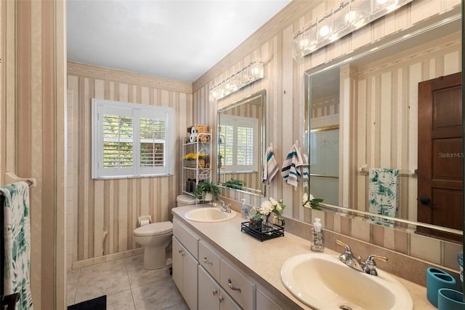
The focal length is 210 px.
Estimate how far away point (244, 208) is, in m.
1.964
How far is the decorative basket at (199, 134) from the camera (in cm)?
276.5
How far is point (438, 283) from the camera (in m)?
0.806
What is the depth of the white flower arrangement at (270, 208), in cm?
148.5
